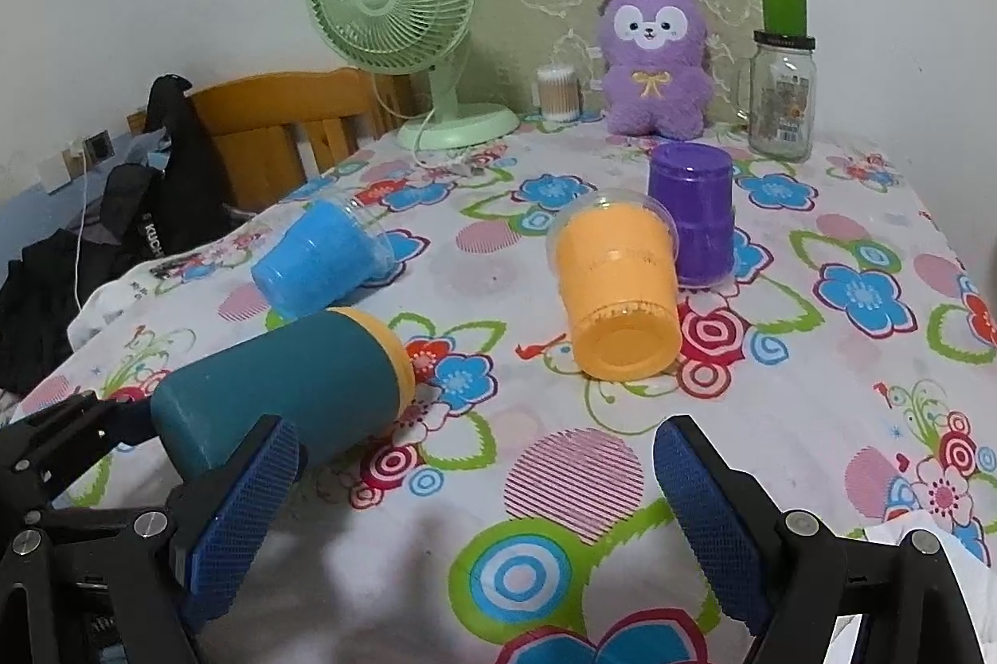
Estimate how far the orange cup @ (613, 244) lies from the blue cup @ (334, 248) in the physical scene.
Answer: 0.175 metres
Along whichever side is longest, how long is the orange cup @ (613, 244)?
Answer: 0.098 metres
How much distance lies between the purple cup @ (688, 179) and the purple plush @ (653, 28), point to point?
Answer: 0.347 metres
